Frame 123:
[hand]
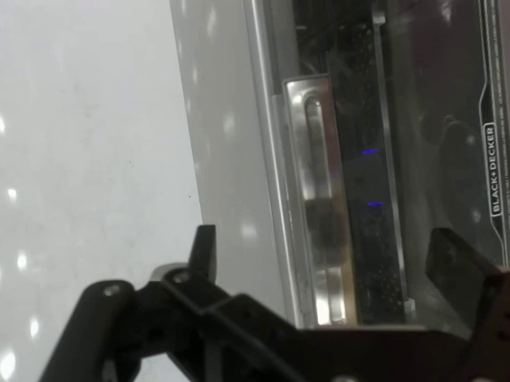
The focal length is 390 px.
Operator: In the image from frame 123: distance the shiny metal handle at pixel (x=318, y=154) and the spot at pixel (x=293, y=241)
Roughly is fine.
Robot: About 5 cm
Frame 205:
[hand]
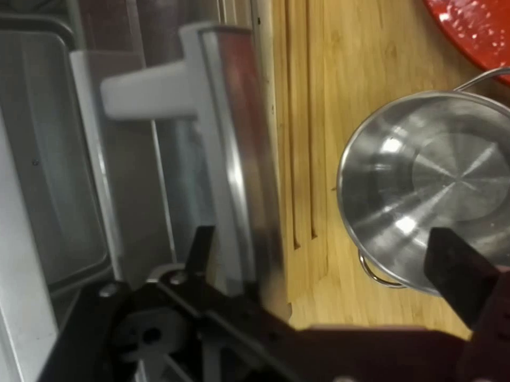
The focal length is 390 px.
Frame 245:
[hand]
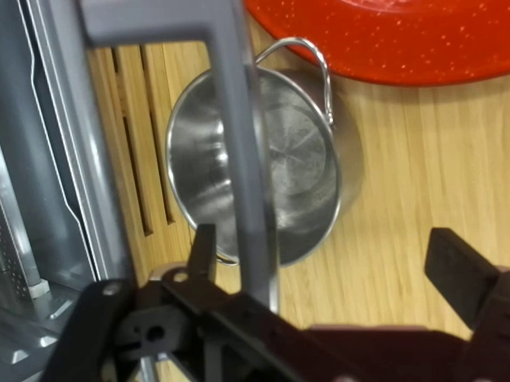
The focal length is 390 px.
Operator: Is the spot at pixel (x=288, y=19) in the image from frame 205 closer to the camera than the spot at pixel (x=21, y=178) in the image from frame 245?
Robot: Yes
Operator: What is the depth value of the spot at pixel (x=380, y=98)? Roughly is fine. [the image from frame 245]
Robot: About 20 cm
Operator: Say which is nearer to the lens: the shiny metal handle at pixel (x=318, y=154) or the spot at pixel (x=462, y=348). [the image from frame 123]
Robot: The spot at pixel (x=462, y=348)
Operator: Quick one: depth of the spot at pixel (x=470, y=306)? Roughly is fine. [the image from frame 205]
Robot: About 13 cm
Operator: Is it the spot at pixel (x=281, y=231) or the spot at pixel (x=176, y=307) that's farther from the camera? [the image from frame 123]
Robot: The spot at pixel (x=281, y=231)
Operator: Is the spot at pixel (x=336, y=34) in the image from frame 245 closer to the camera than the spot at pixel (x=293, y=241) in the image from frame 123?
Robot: Yes
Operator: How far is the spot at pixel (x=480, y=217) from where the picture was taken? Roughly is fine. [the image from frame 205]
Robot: About 24 cm
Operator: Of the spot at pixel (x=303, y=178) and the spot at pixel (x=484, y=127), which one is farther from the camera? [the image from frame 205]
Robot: The spot at pixel (x=303, y=178)
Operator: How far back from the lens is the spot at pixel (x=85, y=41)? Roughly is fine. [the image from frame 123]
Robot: About 65 cm
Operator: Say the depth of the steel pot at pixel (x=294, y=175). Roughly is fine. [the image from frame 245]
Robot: About 25 cm
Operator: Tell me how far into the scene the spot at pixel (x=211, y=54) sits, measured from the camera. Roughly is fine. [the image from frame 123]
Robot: About 30 cm
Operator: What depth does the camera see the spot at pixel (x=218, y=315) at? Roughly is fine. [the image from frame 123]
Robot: About 9 cm
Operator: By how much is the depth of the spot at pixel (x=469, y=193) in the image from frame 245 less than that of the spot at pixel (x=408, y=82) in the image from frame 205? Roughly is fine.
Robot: 6 cm
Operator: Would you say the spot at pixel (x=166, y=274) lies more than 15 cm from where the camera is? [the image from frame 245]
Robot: No
